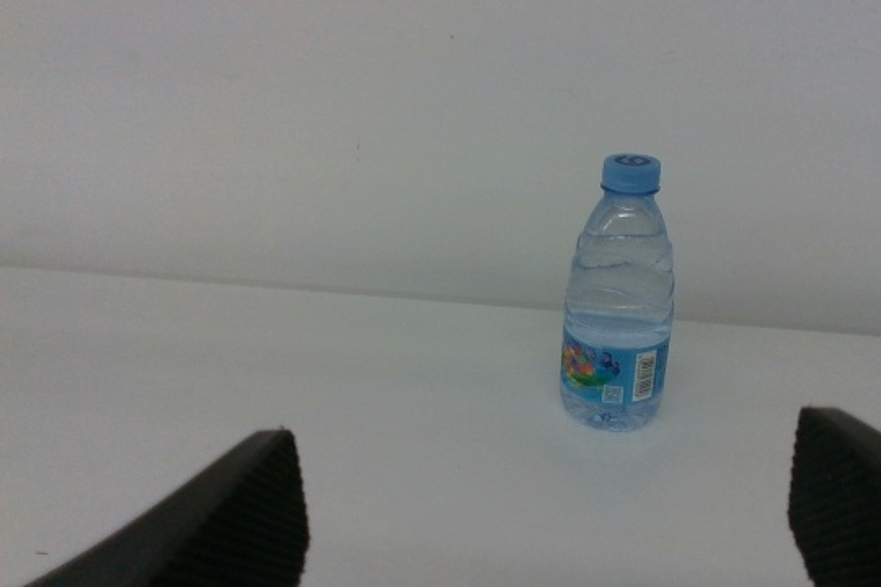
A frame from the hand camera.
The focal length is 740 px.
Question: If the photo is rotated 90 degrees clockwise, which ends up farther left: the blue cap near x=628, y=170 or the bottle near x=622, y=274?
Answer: the bottle

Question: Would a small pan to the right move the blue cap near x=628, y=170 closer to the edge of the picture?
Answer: no

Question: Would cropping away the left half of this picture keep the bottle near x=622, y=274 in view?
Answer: yes

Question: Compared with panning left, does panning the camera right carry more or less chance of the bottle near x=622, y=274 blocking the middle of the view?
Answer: more

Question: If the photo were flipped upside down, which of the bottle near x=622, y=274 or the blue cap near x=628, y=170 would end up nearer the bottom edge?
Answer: the blue cap

